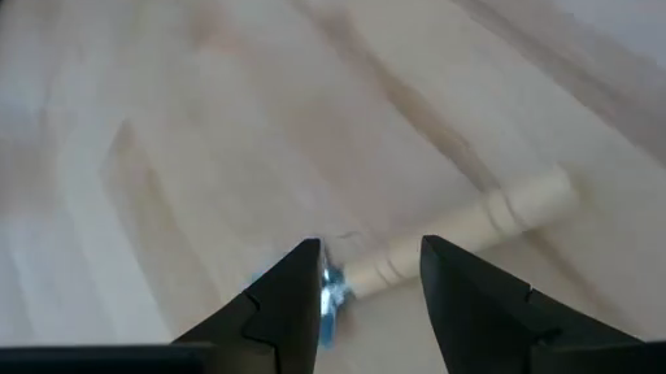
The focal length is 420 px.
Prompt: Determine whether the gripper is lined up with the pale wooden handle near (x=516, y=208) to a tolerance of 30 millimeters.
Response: Nope.

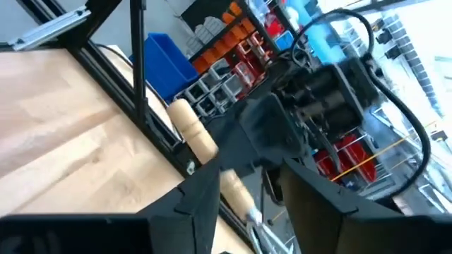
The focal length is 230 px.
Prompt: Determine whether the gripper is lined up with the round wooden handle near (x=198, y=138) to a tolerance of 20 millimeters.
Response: Nope.

